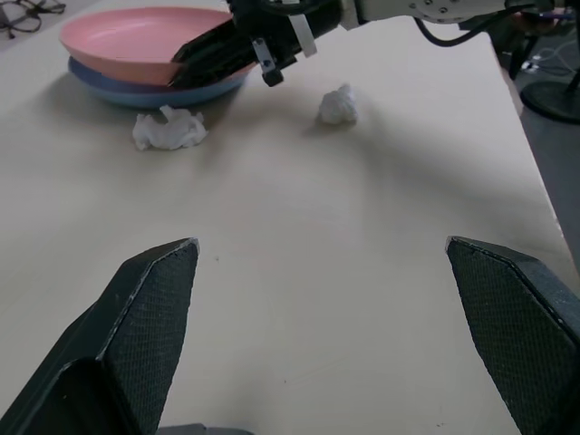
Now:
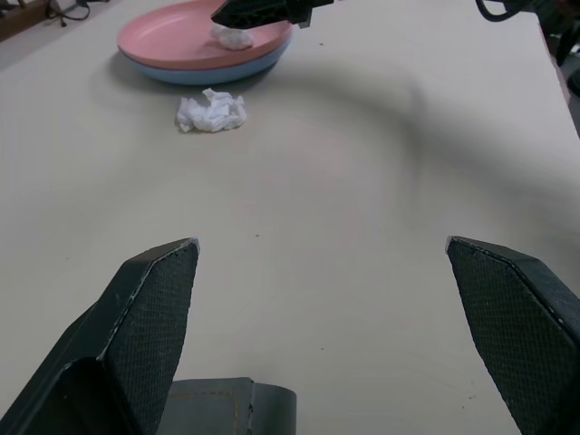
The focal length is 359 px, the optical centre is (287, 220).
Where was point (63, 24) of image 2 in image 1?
[11, 36]
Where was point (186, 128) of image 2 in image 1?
[142, 146]
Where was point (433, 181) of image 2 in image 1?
[395, 200]
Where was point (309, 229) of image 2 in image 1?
[271, 251]
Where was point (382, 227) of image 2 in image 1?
[346, 247]
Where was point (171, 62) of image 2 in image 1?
[127, 77]
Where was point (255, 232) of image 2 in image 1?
[213, 255]
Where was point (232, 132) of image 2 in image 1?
[191, 150]
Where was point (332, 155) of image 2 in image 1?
[294, 174]
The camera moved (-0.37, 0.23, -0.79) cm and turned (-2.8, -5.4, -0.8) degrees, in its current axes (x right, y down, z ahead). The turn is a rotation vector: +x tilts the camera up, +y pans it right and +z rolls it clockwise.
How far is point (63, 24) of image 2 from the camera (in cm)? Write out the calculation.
In image 1: (11, 36)
Lens distortion: small
With the camera's turn undone = (11, 36) rotated by (2.8, 5.4, 0.8) degrees = (58, 23)
Disparity in x = 58 - 63 = -5 px, too small to triangulate
Depth by eye ≈ 49.0 cm
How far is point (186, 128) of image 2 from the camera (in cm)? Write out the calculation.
In image 1: (142, 146)
Lens distortion: small
With the camera's turn undone = (142, 146) rotated by (2.8, 5.4, 0.8) degrees = (180, 128)
Disparity in x = 180 - 186 = -6 px, too small to triangulate
Depth by eye ≈ 30.9 cm
